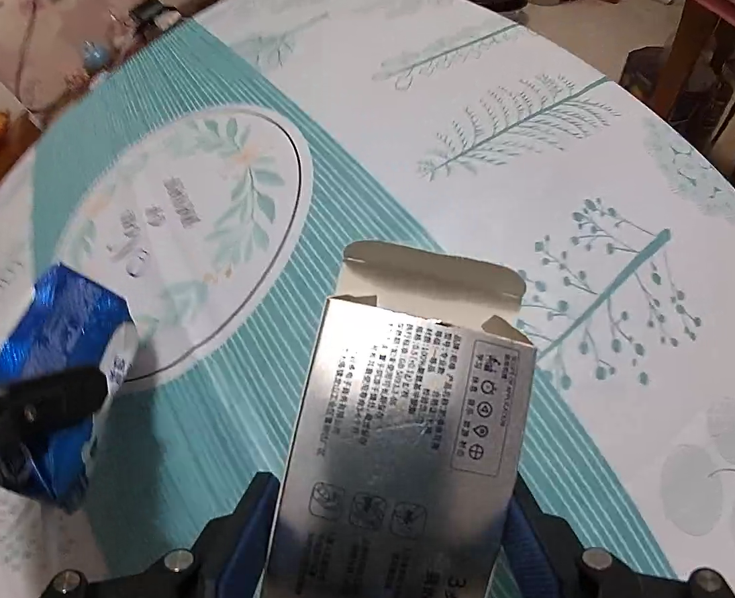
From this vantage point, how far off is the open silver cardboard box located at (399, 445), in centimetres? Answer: 9.7 cm
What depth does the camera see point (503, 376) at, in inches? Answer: 4.0 in
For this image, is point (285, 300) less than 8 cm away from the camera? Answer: no
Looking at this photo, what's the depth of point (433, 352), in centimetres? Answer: 10.5 cm
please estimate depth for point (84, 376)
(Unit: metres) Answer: 0.120 m
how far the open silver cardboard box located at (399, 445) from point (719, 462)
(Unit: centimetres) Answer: 14.8 cm
